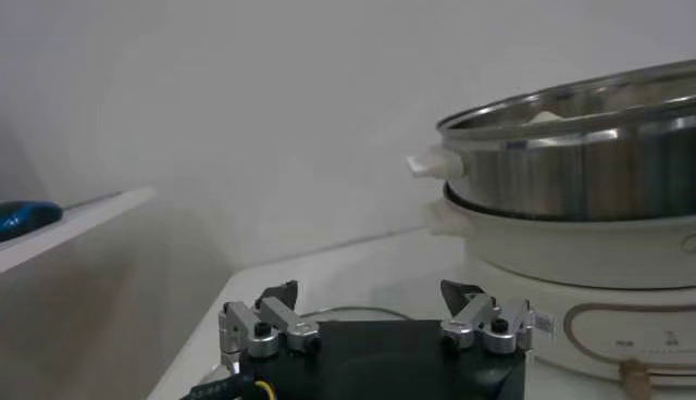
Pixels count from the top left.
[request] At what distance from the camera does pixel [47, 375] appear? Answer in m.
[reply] 0.791 m
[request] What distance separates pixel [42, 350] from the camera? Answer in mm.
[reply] 773 mm
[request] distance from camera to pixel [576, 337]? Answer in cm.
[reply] 27.9 cm
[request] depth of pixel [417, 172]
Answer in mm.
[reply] 329 mm
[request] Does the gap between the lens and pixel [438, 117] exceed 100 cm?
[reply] no
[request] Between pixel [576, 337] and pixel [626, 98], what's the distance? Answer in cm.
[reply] 30.9 cm
